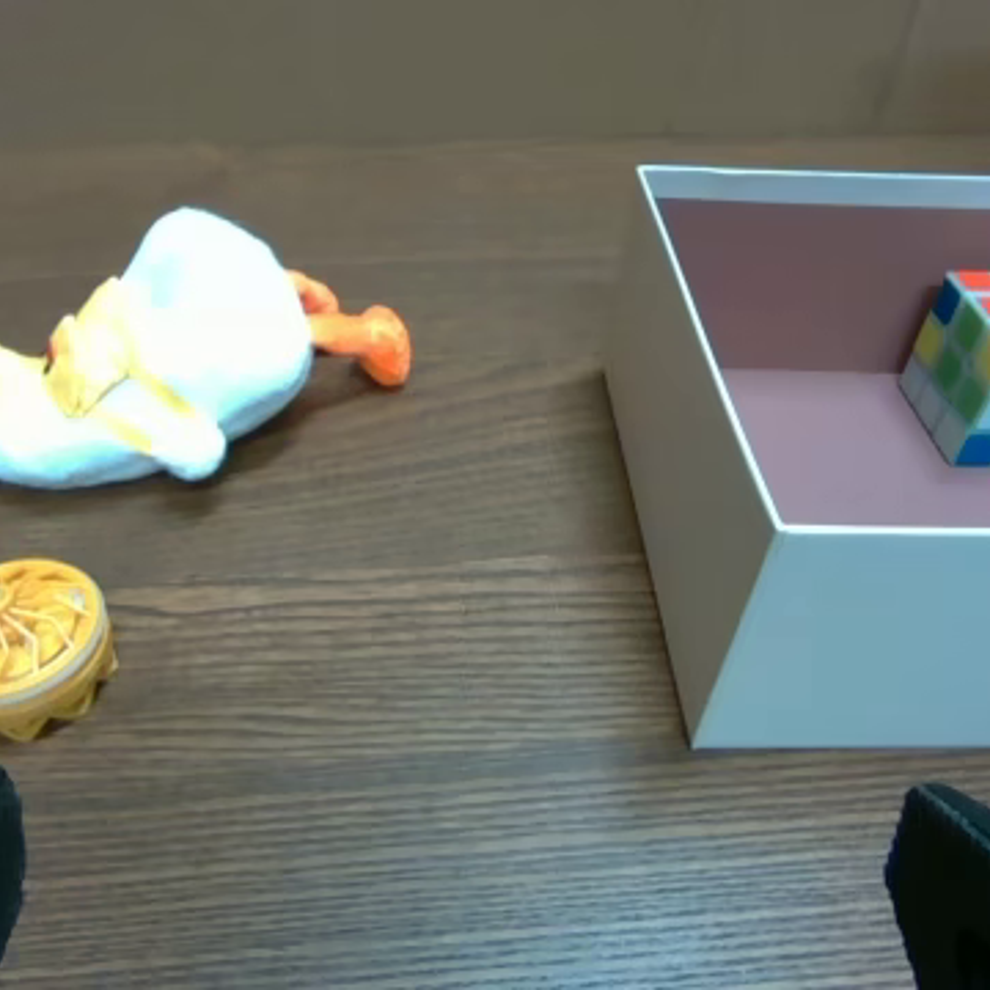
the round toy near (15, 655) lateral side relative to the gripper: left
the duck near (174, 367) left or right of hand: left
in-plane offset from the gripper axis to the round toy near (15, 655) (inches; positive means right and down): (-4.8, 2.9)
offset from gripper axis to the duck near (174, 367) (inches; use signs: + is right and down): (-3.8, 0.8)
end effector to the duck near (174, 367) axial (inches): 8.7
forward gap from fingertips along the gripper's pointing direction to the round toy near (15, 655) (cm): 13.0
